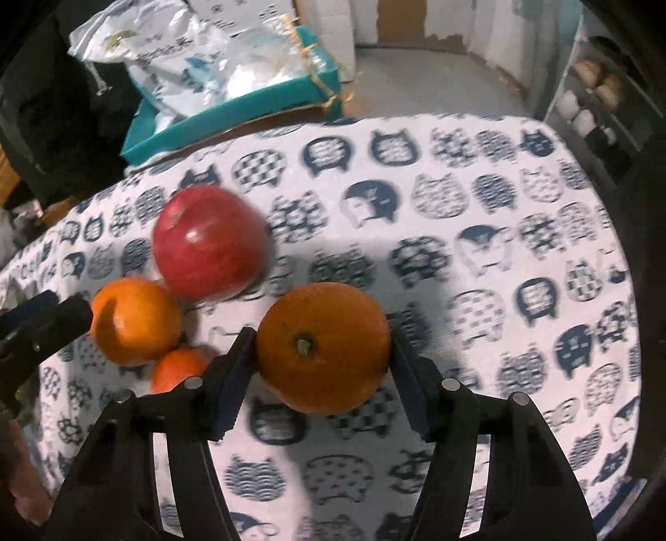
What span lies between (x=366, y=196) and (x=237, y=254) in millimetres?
97

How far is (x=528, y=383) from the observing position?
0.367ft

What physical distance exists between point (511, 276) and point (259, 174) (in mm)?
196

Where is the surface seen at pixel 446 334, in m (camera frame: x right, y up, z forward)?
(0.075, -0.039, 0.138)

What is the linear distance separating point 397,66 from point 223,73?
1.02 m

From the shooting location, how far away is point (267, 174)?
0.592 feet

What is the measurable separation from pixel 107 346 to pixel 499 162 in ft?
1.00

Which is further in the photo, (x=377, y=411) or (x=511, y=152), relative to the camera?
(x=511, y=152)

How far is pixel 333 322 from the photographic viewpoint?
0.290 feet

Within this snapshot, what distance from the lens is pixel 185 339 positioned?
0.16 meters

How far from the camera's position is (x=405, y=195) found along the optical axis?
16.8 centimetres

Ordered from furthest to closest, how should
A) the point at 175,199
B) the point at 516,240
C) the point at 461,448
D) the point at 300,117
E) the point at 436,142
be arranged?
the point at 300,117 → the point at 436,142 → the point at 516,240 → the point at 175,199 → the point at 461,448

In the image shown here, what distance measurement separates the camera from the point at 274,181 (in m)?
0.18

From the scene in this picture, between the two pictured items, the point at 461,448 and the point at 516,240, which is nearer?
the point at 461,448

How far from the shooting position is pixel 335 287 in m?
0.10

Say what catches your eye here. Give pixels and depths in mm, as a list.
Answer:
- cat-print tablecloth (520, 258): 141 mm

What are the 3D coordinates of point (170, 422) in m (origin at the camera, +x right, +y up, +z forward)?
(-0.043, -0.043, 0.054)

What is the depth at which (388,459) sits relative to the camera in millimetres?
114
